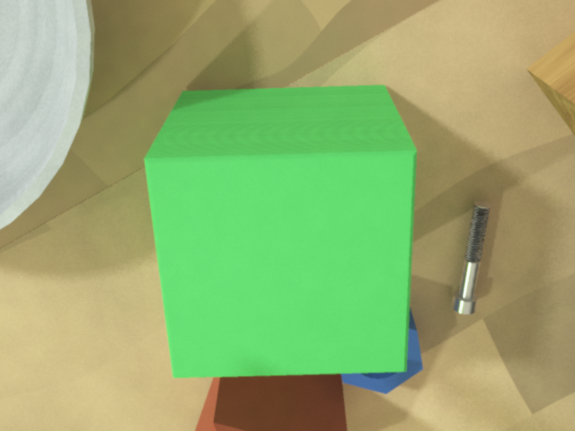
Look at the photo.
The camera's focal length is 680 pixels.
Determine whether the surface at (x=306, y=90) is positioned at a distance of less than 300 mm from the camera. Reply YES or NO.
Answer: YES.
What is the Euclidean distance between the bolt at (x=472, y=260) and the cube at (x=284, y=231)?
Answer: ~83 mm
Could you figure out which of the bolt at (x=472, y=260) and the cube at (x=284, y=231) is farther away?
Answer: The bolt is further away.
